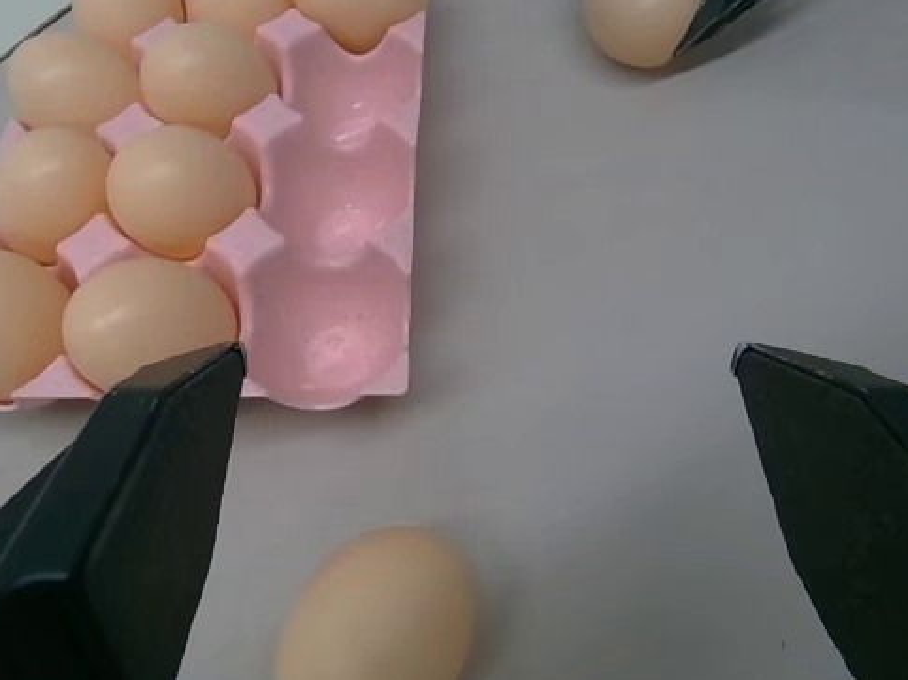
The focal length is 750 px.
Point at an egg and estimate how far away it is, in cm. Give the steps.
Pixel: (379, 628)
Edges: (300, 599), (456, 677)
Apparent span = sqrt((456 - 300)**2 + (677 - 599)**2) = 174 px
Actual span ~ 3.5 cm
Depth = focal length * actual span / apparent span = 750 * 3.5 / 174 = 15.1 cm
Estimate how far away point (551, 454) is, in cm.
19.0
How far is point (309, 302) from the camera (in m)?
0.21
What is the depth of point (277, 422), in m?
0.21
